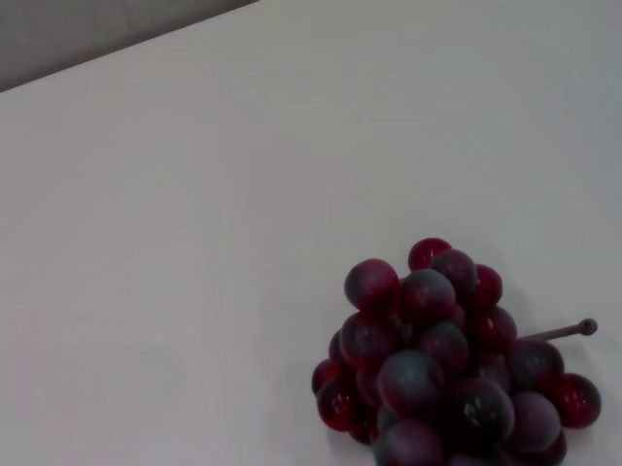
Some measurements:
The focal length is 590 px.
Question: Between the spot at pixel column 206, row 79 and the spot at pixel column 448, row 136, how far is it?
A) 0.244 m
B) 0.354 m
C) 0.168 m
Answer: C)

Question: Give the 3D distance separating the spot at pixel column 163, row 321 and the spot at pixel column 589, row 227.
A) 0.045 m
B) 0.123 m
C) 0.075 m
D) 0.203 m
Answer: D)

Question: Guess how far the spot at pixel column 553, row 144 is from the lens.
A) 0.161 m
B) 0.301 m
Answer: B)

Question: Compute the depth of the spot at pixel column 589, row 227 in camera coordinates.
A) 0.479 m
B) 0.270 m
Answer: B)

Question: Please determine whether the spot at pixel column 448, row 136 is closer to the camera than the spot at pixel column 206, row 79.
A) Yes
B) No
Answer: A)

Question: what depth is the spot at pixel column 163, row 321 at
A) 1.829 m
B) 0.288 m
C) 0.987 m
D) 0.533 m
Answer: B)

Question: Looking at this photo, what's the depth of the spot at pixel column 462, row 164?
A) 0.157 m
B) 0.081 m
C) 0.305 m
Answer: C)

